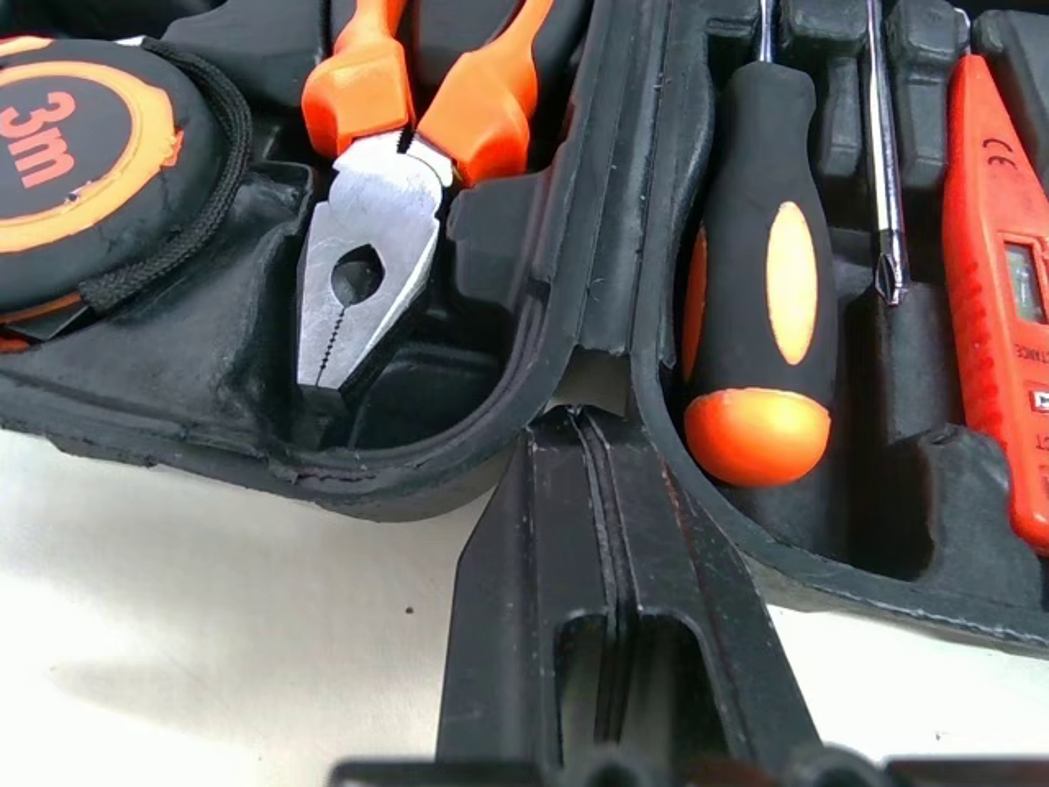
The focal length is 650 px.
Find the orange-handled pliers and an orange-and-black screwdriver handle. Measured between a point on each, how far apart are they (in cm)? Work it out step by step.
Orange-handled pliers: pixel (381, 195), depth ~ 10.9 cm
Orange-and-black screwdriver handle: pixel (759, 312), depth ~ 10.5 cm
Gap across the image ~ 6.6 cm
Depth gap = 10.9 - 10.5 = 0.4 cm
Straight-line distance = sqrt(gap across the image**2 + depth gap**2) = sqrt(6.6**2 + 0.4**2) = 6.6 cm
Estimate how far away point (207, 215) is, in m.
0.107
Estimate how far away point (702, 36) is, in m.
0.130
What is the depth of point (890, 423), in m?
0.109
